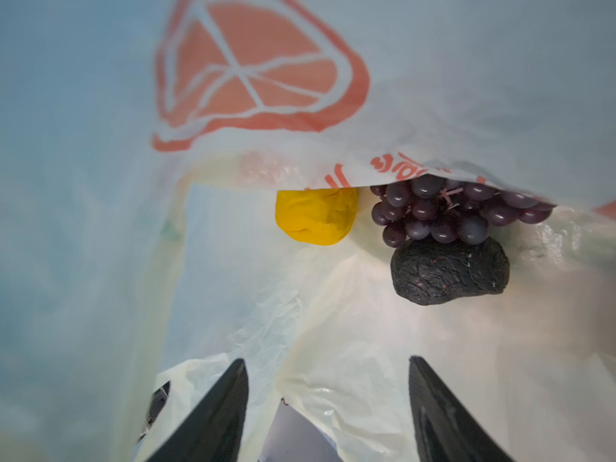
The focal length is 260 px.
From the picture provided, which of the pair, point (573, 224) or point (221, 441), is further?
point (573, 224)

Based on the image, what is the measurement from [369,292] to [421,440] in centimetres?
20.0

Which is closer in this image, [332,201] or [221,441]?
[221,441]

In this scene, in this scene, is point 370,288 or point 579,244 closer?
point 579,244

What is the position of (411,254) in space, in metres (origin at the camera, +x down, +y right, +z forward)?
(0.016, 0.077, 0.185)

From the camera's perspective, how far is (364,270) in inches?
10.98

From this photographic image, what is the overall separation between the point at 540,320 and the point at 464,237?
9.5 centimetres

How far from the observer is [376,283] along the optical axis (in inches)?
10.75

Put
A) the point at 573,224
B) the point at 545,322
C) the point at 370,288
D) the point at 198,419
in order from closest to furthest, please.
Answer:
the point at 198,419 → the point at 573,224 → the point at 545,322 → the point at 370,288

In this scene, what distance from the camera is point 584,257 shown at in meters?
0.15

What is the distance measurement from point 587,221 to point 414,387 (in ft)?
0.52

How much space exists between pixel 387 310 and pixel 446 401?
0.22 metres

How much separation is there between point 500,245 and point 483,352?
10.6cm

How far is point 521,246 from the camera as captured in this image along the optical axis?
17.5 centimetres

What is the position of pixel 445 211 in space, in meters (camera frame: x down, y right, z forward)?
(-0.013, 0.095, 0.169)

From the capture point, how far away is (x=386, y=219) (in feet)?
0.63

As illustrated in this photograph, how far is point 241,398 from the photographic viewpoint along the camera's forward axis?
87mm

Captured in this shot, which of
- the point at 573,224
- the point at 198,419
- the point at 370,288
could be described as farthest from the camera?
the point at 370,288

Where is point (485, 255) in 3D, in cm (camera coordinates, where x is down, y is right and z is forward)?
(1.5, 11.7, 16.1)

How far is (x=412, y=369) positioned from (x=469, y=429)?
1.06 inches

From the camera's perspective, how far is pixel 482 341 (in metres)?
0.21

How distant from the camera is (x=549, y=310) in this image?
0.17 metres

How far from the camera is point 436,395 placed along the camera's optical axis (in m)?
0.07
